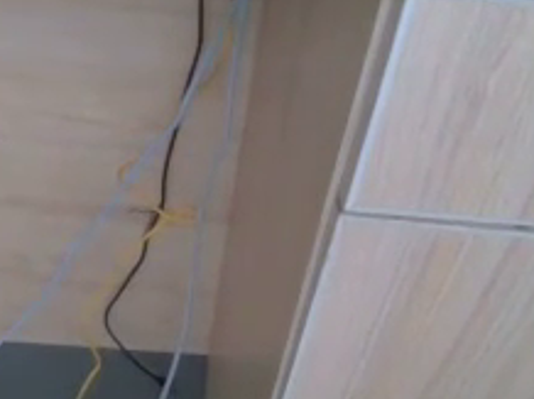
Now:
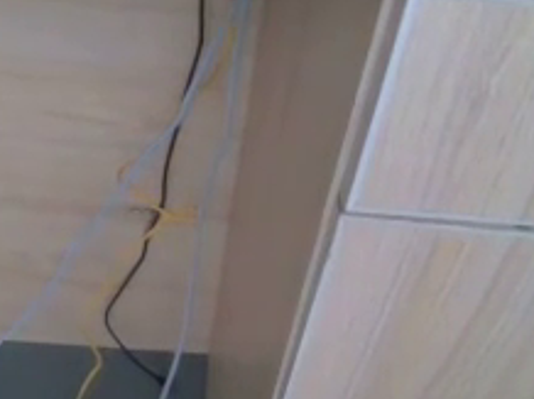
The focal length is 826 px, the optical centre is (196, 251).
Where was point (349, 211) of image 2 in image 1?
[347, 211]
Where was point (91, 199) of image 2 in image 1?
[91, 200]
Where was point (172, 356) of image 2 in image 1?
[172, 357]
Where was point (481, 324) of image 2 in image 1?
[480, 323]
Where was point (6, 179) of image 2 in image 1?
[5, 180]
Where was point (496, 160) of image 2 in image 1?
[494, 160]
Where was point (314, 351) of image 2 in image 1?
[313, 351]
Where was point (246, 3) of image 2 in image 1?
[245, 4]
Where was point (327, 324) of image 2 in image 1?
[326, 324]
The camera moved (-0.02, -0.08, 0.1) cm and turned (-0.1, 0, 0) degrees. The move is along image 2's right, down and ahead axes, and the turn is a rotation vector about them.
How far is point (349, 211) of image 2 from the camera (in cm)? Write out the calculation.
In image 1: (347, 211)
Lens distortion: small
With the camera's turn undone = (347, 211) rotated by (0.1, 0, 0) degrees = (347, 210)
Shift in x = 347 − 349 = -2 px, too small to triangulate
Depth by eye ≈ 43.1 cm
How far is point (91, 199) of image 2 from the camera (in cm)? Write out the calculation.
In image 1: (91, 200)
Lens distortion: small
With the camera's turn undone = (91, 200) rotated by (0.1, 0, 0) degrees = (91, 199)
Shift in x = 91 − 91 = 0 px, too small to triangulate
Depth by eye ≈ 110.8 cm
